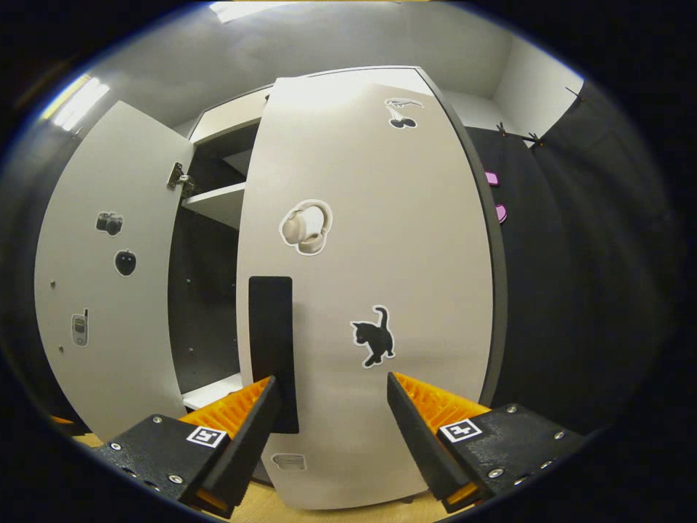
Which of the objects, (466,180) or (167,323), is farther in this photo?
(167,323)

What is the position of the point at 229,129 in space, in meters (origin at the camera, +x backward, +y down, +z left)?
(-0.350, -0.305, 0.229)

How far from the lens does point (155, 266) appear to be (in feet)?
0.99

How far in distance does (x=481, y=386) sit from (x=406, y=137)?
0.34m

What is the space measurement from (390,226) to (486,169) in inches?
30.64

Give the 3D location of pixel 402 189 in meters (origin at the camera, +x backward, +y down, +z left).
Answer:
(-0.237, -0.088, -0.060)

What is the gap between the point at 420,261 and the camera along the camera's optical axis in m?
0.22

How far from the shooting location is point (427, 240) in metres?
0.22

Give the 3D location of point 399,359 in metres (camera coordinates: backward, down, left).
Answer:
(-0.205, 0.107, -0.052)

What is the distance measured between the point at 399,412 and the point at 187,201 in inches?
19.65

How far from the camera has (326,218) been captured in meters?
0.24

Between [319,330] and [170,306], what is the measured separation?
330 mm

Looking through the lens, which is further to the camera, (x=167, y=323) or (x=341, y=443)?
(x=167, y=323)

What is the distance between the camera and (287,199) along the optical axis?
0.25 meters

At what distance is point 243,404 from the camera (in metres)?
0.10

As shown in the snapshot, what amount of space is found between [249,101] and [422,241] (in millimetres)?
489

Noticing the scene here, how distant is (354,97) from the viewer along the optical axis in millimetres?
278

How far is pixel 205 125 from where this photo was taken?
1.206ft

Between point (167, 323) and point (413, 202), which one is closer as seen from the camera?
point (413, 202)

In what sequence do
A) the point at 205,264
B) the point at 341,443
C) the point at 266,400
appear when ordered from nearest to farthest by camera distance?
1. the point at 266,400
2. the point at 341,443
3. the point at 205,264

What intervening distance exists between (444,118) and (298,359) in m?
0.40

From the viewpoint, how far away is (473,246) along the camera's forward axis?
0.22m

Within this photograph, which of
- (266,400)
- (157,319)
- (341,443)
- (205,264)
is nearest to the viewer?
(266,400)
